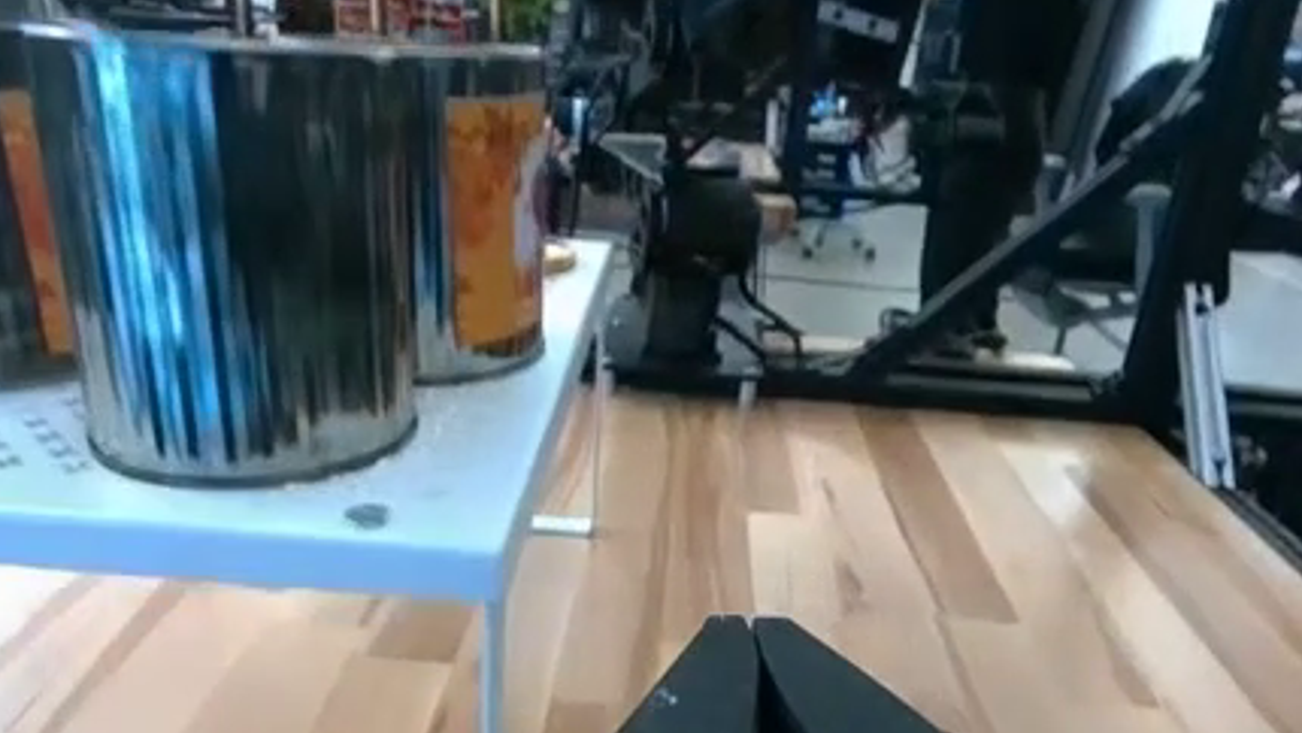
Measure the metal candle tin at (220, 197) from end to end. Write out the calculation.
True size ≈ 9.1 cm
Edges: (218, 483), (222, 38)
Size in pixels = √((222 − 218)² + (483 − 38)²) = 445 px
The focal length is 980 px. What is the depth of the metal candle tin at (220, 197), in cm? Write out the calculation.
Depth = focal length × true size / size in pixels = 980 × 9.1 / 445 = 20.0 cm
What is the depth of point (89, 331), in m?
0.21
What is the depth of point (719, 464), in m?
0.60
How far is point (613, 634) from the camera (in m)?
0.43
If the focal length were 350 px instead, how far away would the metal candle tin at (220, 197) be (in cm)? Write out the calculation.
Depth = focal length × true size / size in pixels = 350 × 9.1 / 445 = 7.2 cm
